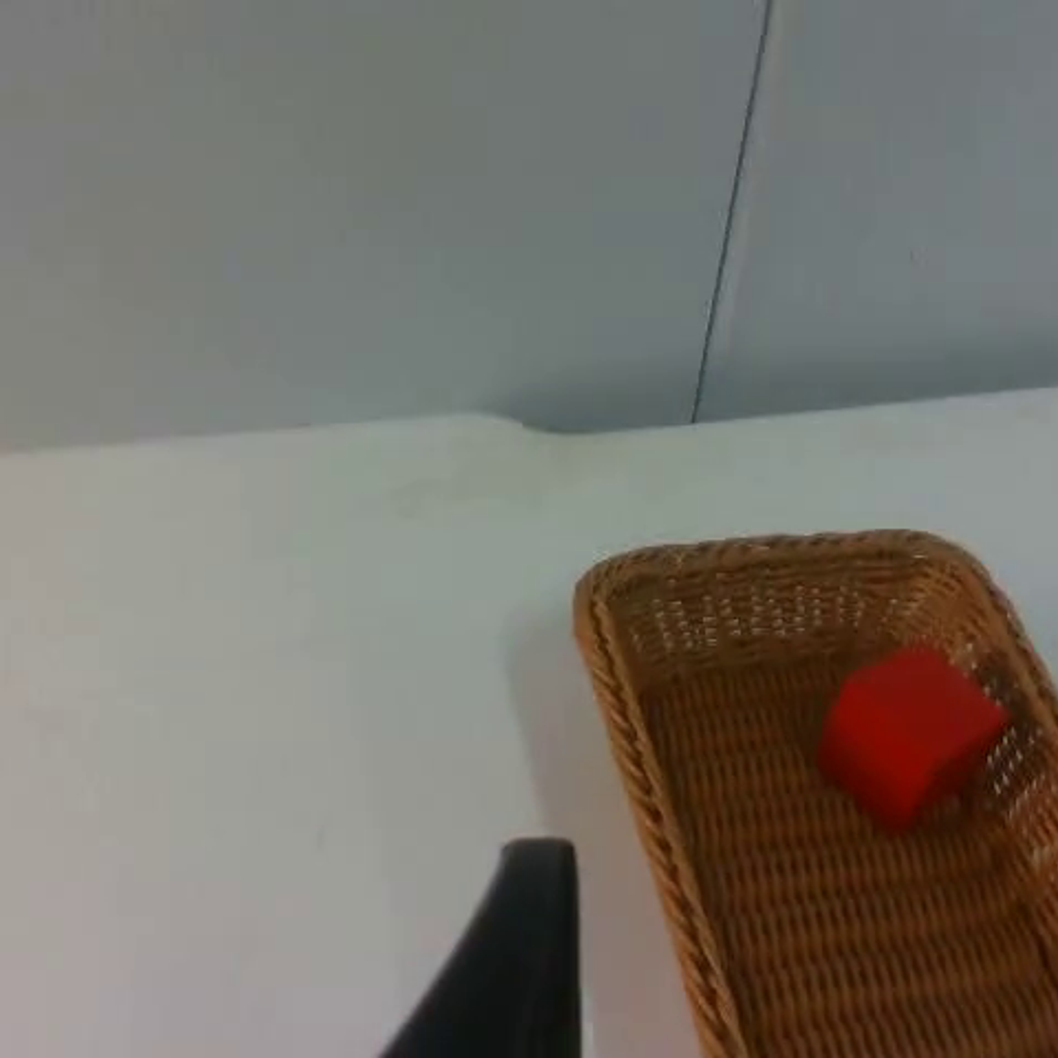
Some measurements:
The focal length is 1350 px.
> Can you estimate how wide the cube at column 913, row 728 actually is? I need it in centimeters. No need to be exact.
roughly 7 cm
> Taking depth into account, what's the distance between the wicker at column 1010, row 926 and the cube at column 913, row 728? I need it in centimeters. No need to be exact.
roughly 9 cm
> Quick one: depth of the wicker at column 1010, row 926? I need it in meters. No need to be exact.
roughly 0.54 m
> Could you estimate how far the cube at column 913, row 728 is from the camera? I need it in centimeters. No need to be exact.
roughly 54 cm
